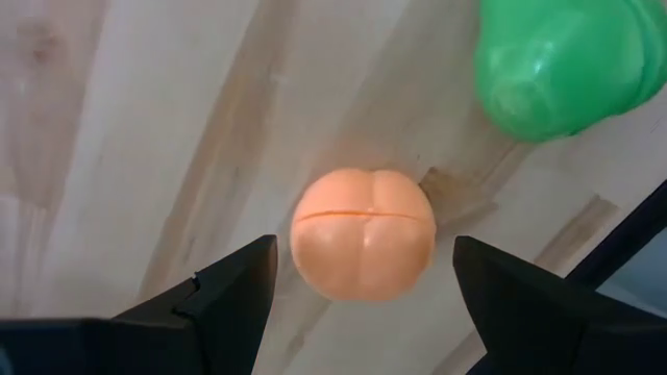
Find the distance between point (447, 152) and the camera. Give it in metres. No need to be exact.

0.15 m

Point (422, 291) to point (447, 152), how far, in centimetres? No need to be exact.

8 cm

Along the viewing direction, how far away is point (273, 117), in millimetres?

141 mm

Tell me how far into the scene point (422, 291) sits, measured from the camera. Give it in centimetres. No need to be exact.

18 cm

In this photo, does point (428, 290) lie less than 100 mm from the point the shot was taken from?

No

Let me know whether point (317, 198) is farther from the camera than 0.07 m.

Yes

